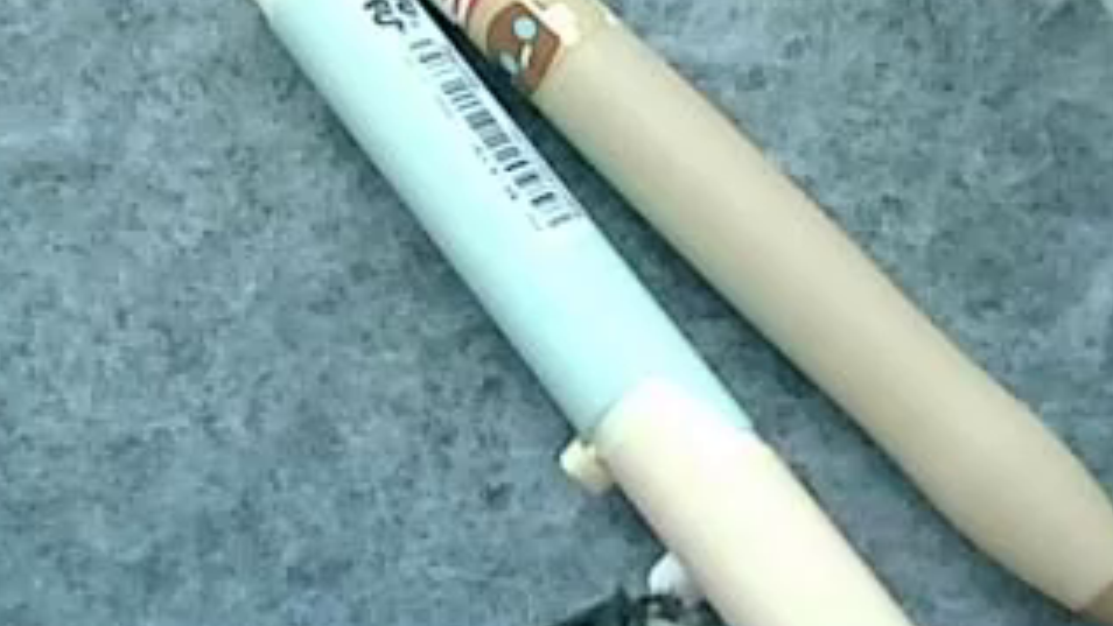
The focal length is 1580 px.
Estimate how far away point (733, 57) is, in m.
0.143
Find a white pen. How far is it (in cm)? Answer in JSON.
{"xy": [481, 148], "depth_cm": 13.8}
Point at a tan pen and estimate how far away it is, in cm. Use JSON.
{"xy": [750, 236], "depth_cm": 13.3}
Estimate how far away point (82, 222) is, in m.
0.155
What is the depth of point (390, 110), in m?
0.139
